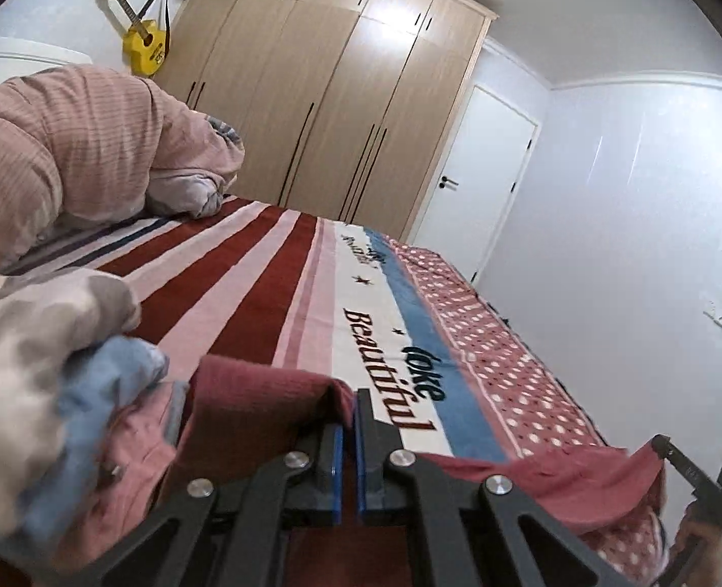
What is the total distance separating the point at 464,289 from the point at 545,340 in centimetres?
142.4

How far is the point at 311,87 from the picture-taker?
1.69 m

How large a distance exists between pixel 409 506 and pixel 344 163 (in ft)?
6.86

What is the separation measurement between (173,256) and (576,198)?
2573 mm

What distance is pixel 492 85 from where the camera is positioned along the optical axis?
7.399 feet

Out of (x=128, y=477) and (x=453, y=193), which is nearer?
(x=128, y=477)

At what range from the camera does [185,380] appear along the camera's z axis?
10.54 inches

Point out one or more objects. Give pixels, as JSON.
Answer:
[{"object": "dark red pants", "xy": [268, 386]}, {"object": "pink quilt", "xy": [60, 152]}]

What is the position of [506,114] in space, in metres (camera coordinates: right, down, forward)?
(1.396, -1.725, 2.389)

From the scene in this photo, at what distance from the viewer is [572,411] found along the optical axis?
1.564 feet

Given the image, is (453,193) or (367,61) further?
(453,193)

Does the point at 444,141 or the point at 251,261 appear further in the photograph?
the point at 444,141

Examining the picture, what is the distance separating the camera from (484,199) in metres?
2.73

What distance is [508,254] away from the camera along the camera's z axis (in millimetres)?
2666

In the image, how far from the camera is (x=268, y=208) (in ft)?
3.85

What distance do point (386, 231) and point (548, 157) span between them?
1769 mm

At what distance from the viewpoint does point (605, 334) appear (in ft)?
4.83

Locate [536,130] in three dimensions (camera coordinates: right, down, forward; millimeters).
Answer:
(1759, -1656, 2448)
